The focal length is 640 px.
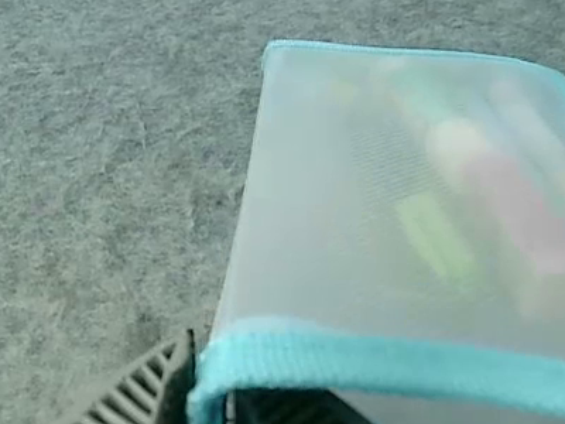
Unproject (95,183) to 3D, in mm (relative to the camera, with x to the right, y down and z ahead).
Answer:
(-69, -11, 235)

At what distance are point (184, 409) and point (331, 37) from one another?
0.199 meters

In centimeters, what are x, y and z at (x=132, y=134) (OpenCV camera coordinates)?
(-5.8, -3.0, 24.7)

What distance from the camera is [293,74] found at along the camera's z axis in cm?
23.9

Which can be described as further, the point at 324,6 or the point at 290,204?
the point at 324,6

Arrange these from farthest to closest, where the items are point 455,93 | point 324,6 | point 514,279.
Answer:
1. point 324,6
2. point 455,93
3. point 514,279

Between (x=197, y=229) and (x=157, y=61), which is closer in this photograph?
(x=197, y=229)

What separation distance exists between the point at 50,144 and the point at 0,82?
0.168 ft

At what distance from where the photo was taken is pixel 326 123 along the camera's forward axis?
0.704ft

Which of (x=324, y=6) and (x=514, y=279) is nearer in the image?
(x=514, y=279)

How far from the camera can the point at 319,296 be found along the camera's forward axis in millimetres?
171

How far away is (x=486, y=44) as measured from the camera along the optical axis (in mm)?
250

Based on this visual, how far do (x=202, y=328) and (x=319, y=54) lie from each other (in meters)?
0.115

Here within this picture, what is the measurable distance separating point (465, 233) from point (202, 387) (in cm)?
10.3

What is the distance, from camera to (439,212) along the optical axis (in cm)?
18.8

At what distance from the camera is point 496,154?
0.657 ft

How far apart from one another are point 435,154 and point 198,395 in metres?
0.123

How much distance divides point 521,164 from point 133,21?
185 millimetres

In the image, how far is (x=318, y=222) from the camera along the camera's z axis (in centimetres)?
18.6

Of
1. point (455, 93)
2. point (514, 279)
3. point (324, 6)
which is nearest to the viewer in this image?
point (514, 279)

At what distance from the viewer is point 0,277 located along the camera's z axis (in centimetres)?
21.6

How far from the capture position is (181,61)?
0.888ft

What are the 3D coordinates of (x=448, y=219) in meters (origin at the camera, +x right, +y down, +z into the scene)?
(0.048, 0.002, 0.187)
